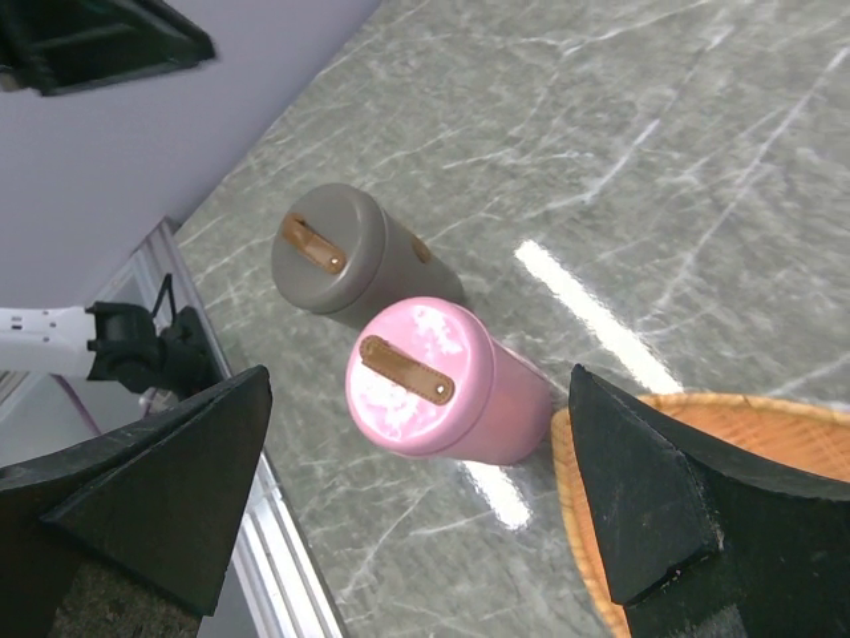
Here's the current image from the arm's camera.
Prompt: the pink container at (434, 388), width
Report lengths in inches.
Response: Around 4.0 in

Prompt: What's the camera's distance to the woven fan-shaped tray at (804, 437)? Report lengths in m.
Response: Around 0.336 m

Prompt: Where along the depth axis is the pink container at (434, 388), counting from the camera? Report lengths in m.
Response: Around 0.328 m

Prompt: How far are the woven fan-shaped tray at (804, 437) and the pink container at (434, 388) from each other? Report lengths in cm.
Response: Around 24.3 cm

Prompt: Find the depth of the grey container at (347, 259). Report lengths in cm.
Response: Around 39.3 cm

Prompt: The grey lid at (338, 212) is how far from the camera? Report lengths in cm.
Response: Around 40.7 cm

